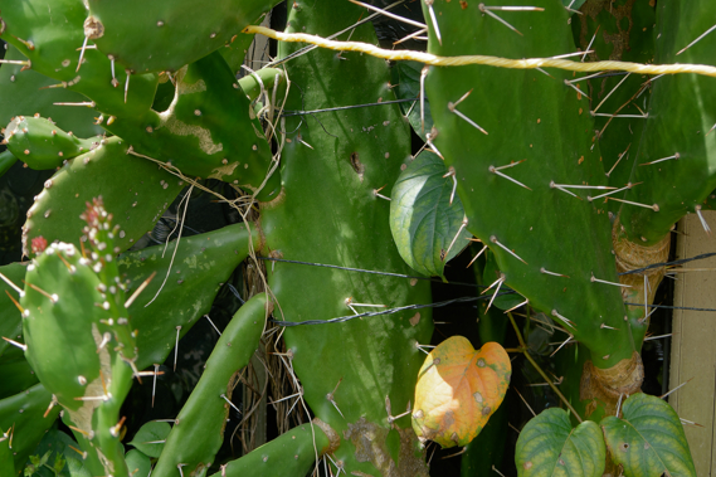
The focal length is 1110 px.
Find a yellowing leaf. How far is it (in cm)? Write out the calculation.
Location: (459, 390)
Edges: (427, 439), (491, 342)
Size in pixels = √((491 − 427)² + (439 − 342)²) = 116 px
Physical size ≈ 8.7 cm
Distance from the camera = focal length × physical size ÷ size in pixels = 1110 × 8.7 ÷ 116 = 83.2 cm
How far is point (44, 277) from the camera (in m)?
0.674
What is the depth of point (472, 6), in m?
0.703
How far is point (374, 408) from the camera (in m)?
0.907
